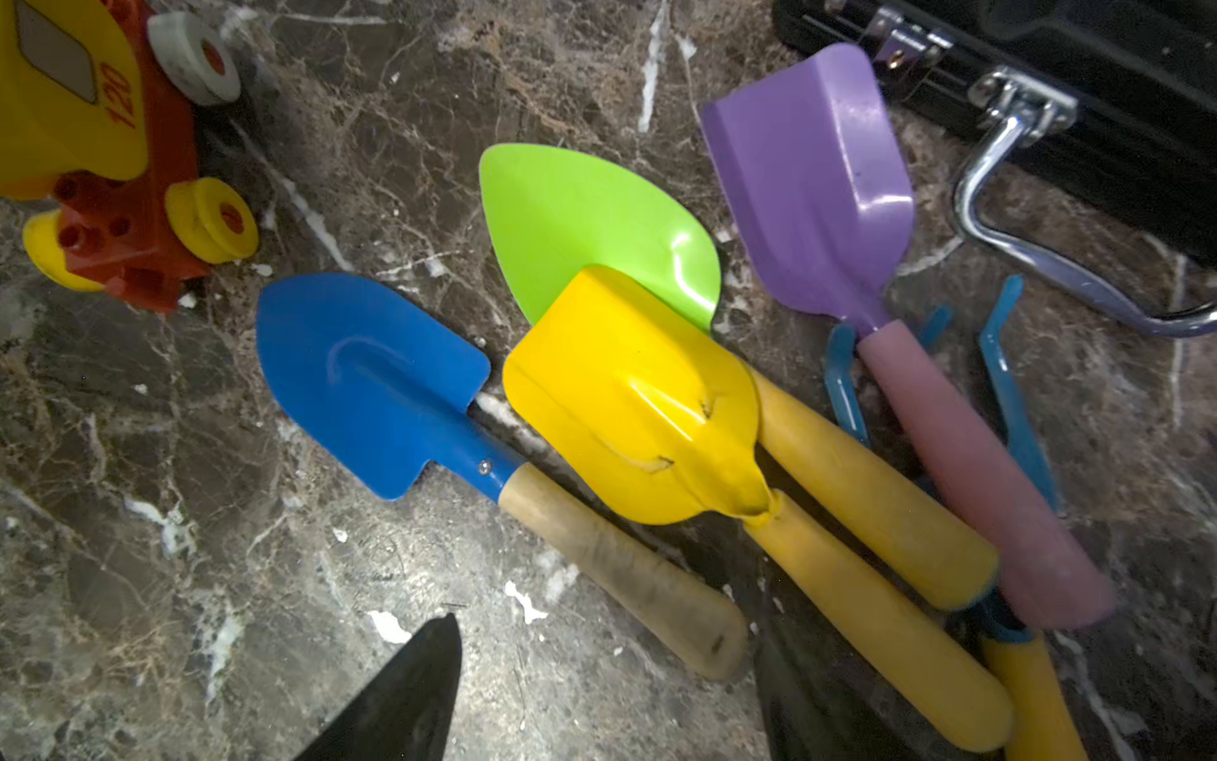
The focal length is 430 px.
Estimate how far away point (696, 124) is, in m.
0.181
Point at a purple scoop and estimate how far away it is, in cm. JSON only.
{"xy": [811, 184], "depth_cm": 16.7}
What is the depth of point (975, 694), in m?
0.134
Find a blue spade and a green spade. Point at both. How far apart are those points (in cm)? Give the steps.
Blue spade: at (368, 381), depth ≈ 16.1 cm
Green spade: at (580, 223), depth ≈ 16.3 cm
Offset across the image ≈ 9.8 cm
Depth offset = 16.3 − 16.1 = 0.2 cm
Straight-line distance = √(offset across the image² + depth offset²) = √(9.8² + 0.2²) = 9.8 cm
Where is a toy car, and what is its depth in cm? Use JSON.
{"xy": [98, 132], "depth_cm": 13.1}
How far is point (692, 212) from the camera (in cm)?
17.6
